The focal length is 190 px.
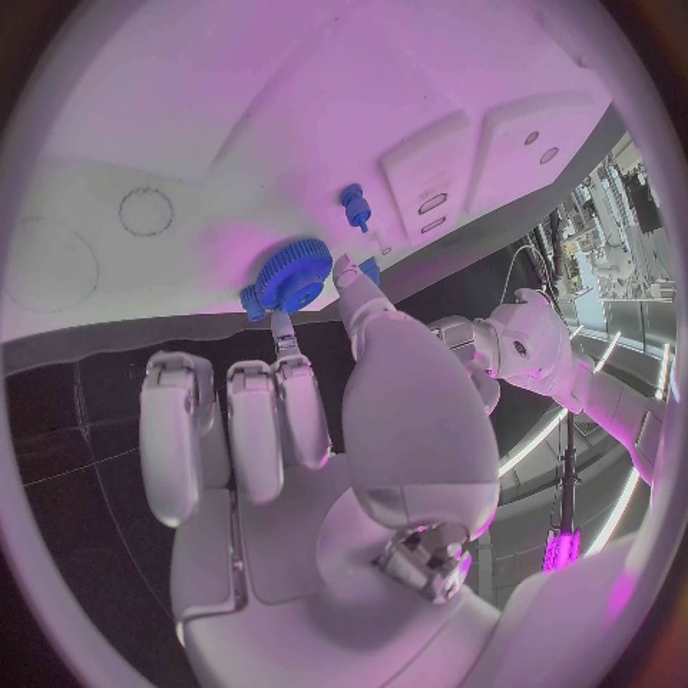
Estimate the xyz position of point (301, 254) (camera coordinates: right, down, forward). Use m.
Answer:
(-0.023, -0.046, 0.117)

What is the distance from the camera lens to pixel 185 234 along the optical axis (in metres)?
0.069

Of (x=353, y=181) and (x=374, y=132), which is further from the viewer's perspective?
(x=353, y=181)

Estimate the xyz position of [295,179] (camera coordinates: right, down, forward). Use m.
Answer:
(-0.020, -0.061, 0.076)

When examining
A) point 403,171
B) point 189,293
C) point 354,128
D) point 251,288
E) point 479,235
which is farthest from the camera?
point 479,235

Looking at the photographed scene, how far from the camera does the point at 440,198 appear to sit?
0.115 metres

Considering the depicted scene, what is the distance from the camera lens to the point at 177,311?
12.0cm

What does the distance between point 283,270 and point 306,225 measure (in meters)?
0.027

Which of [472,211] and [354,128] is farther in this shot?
[472,211]

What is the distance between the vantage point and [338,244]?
0.148 metres

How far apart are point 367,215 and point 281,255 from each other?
5.7 centimetres

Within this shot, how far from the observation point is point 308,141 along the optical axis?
6.0 centimetres

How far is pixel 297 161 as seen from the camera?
0.067 m

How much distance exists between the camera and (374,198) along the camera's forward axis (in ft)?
0.360

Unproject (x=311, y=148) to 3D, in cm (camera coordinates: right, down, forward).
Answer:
(-1.1, -6.4, 6.4)

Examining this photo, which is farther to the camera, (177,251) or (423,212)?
(423,212)

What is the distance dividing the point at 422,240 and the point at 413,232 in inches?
1.07

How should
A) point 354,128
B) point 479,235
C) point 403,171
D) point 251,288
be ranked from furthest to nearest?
1. point 479,235
2. point 251,288
3. point 403,171
4. point 354,128

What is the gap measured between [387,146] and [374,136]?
0.034 ft

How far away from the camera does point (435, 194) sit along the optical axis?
10.9 cm

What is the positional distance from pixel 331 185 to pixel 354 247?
0.254 feet

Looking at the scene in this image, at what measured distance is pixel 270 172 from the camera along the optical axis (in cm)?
6.6
